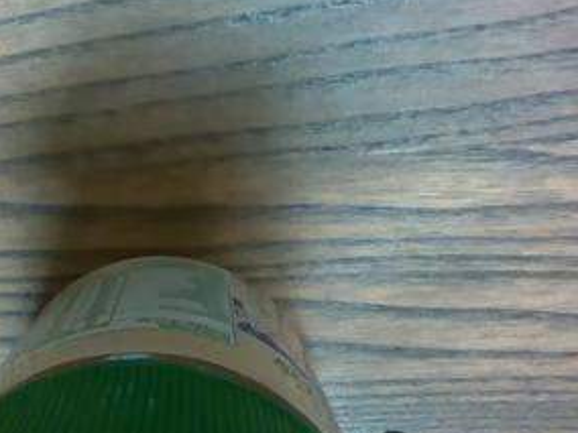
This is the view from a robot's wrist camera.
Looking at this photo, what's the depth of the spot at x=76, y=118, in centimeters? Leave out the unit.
13.9
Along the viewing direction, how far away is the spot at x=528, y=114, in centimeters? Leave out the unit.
15.0
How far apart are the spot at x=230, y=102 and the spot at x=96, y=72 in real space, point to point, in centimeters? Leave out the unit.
3.0
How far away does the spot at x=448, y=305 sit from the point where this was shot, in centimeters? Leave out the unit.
15.6
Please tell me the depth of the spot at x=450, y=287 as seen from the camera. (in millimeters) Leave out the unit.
155
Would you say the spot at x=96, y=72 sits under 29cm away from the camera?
yep
